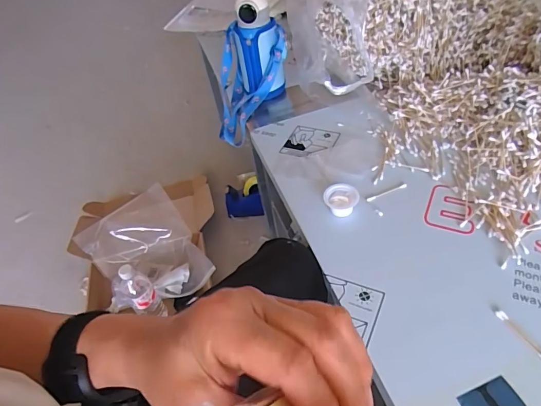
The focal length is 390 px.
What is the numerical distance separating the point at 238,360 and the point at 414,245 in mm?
443

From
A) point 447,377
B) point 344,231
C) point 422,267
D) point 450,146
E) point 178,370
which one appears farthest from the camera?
point 450,146

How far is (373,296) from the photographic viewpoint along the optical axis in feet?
1.667

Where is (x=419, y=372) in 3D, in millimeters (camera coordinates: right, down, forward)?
(171, 194, 438)

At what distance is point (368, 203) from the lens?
2.019 feet

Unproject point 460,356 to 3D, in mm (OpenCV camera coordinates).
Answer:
(219, 177, 438)

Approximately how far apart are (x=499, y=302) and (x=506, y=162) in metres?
0.249

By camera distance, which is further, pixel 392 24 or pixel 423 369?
pixel 392 24

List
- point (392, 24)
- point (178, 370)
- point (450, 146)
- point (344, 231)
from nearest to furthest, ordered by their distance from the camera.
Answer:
point (178, 370) < point (344, 231) < point (450, 146) < point (392, 24)

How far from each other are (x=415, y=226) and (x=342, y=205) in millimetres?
112

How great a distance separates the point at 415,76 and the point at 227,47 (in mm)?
412

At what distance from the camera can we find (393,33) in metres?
0.761

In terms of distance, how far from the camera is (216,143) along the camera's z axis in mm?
1455

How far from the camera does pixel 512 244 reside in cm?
51.8

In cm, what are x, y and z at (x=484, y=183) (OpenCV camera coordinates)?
(34.0, -3.1, 60.5)

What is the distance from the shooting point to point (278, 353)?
0.559 feet

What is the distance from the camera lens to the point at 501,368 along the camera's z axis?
423mm

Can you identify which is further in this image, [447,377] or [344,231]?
[344,231]

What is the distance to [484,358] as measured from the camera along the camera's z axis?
0.432m

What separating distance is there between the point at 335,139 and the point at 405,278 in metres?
0.321

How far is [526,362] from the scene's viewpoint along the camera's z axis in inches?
16.66

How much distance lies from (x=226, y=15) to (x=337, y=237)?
35.94 inches

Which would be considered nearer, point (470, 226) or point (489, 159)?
point (470, 226)
